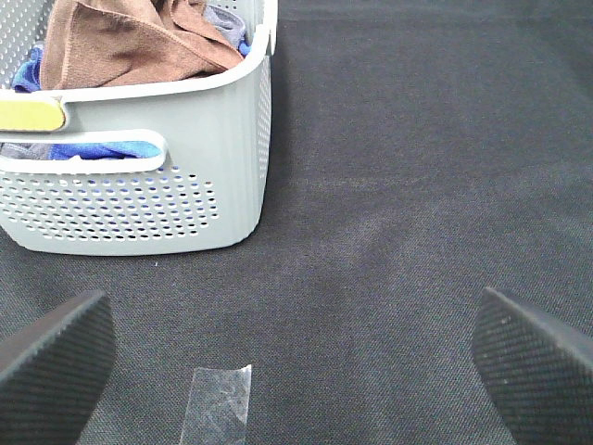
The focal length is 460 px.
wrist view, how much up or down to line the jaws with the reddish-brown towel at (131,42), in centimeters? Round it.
Shift 6cm up to line up.

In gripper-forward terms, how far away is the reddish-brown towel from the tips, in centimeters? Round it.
Around 37cm forward.

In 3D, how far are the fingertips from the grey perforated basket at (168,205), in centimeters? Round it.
Approximately 26cm.

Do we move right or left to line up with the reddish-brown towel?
I'm going with left.

